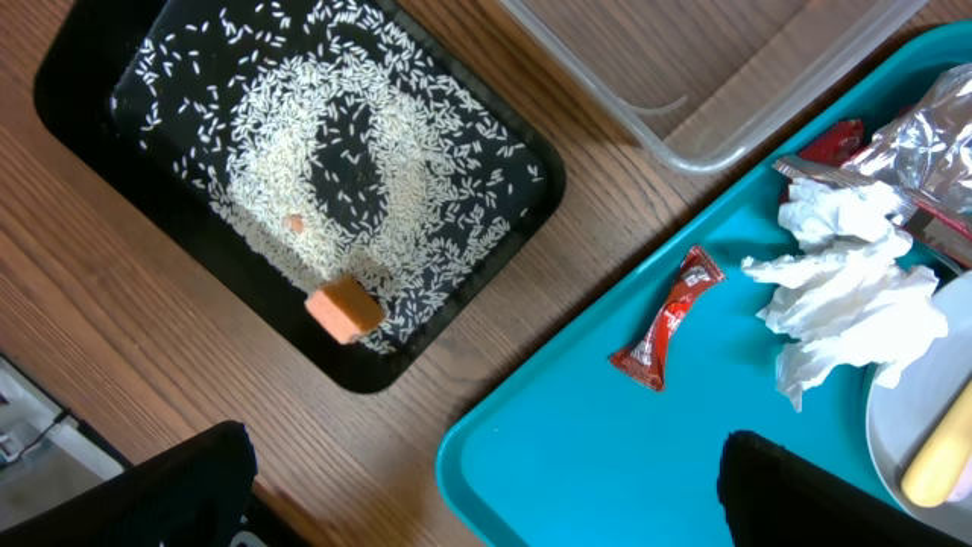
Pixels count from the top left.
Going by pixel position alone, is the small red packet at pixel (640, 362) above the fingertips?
yes
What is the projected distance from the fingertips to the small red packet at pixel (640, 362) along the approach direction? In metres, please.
0.168 m
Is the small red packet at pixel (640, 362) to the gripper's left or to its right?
right
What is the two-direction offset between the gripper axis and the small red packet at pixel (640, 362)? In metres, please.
right 0.091 m, down 0.102 m
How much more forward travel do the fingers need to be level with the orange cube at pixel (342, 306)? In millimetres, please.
181 mm
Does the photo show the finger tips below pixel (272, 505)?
no
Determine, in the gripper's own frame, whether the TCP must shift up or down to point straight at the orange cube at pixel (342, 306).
down
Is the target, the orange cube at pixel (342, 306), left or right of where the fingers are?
left
